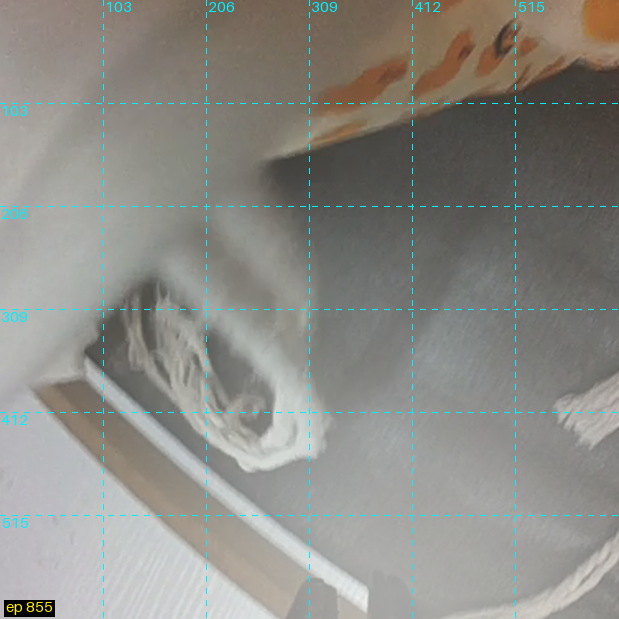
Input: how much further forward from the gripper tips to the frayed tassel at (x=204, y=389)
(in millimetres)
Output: approximately 130 mm
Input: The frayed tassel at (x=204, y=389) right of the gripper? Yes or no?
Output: no
